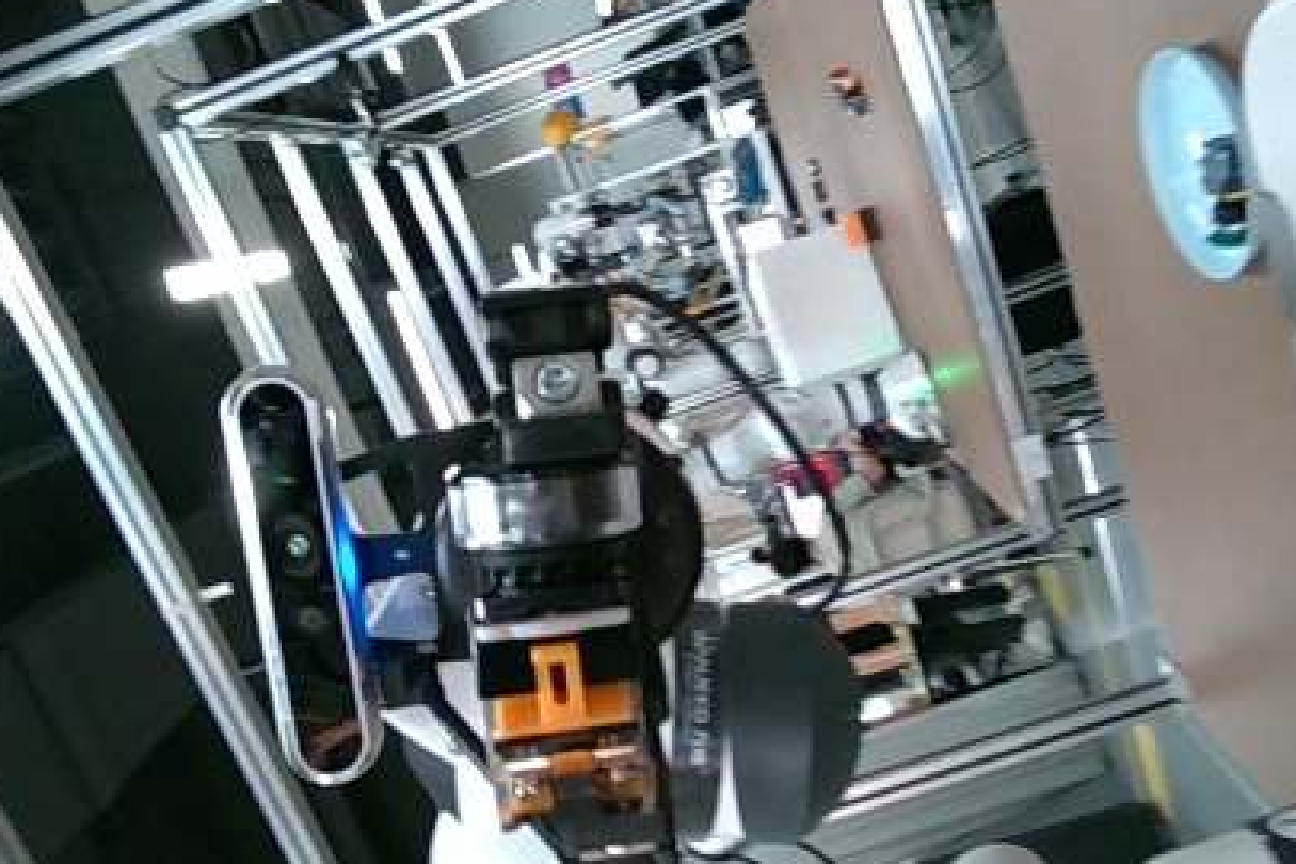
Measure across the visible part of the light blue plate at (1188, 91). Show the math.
True span ≈ 18.0 cm
Edges: (1176, 50), (1217, 280)
Apparent span = sqrt((1217 - 1176)^2 + (280 - 50)^2) = 234 px
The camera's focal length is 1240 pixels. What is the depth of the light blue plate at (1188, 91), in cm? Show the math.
Distance = focal length * true span / apparent span = 1240 * 18.0 / 234 = 95.4 cm
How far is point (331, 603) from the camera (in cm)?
35.4
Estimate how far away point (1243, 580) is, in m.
1.22
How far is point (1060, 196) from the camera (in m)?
1.37
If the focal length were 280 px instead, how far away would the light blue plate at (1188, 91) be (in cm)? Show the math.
Distance = focal length * true span / apparent span = 280 * 18.0 / 234 = 21.5 cm
